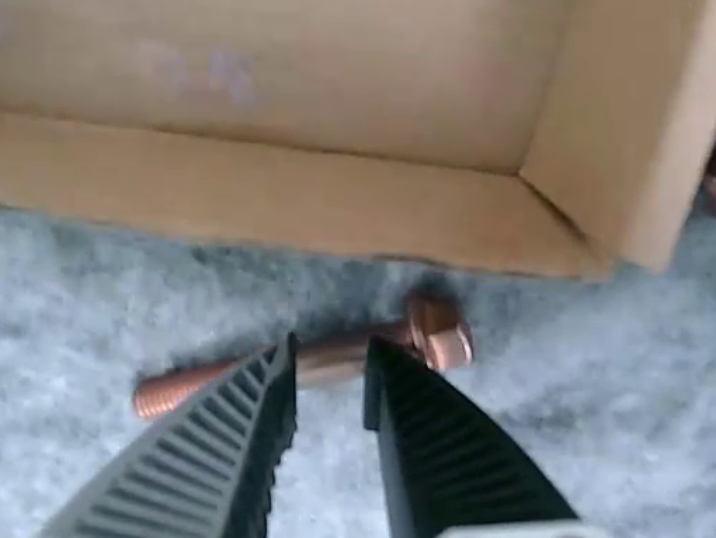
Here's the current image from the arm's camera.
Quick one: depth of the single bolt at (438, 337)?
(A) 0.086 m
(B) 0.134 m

B

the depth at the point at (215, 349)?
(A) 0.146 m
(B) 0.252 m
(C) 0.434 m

A

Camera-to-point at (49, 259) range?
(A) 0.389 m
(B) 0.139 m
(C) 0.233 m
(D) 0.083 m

B

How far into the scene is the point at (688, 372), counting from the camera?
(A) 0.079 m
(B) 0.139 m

B

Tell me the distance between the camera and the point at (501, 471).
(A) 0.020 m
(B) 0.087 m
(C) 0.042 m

B

